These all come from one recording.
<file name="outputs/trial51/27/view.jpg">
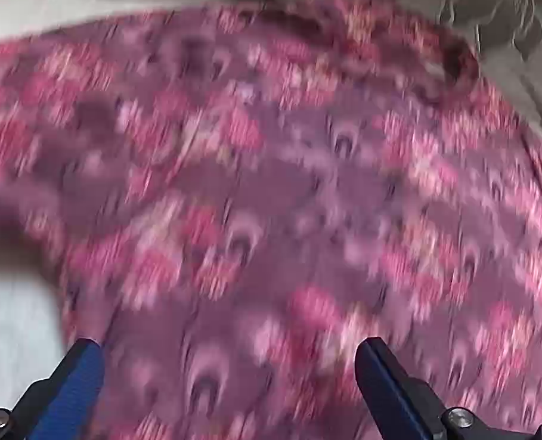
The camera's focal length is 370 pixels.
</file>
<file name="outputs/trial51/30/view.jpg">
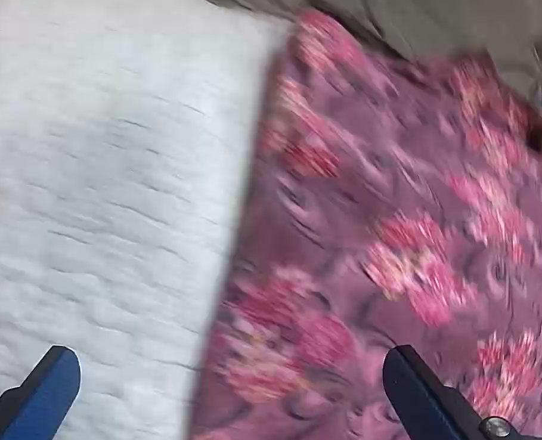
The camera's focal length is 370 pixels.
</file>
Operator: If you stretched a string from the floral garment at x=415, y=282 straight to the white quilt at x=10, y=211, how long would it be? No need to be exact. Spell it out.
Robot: Nineteen centimetres
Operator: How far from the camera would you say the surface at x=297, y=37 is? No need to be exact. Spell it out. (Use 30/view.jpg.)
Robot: Twenty-one centimetres
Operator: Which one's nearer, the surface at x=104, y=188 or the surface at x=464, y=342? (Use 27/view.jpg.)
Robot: The surface at x=104, y=188
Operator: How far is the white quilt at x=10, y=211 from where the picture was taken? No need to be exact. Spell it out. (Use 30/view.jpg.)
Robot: Twelve centimetres
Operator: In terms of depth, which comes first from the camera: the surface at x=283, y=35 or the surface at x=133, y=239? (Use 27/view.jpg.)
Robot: The surface at x=133, y=239
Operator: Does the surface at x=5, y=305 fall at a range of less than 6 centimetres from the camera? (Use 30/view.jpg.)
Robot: No
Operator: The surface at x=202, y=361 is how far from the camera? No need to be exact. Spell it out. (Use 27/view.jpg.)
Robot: Thirteen centimetres
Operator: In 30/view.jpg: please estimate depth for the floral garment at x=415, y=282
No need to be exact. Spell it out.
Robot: Seventeen centimetres
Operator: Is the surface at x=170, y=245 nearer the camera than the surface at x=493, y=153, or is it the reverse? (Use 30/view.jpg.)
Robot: The surface at x=170, y=245
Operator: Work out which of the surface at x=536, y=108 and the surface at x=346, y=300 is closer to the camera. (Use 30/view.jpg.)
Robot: The surface at x=346, y=300
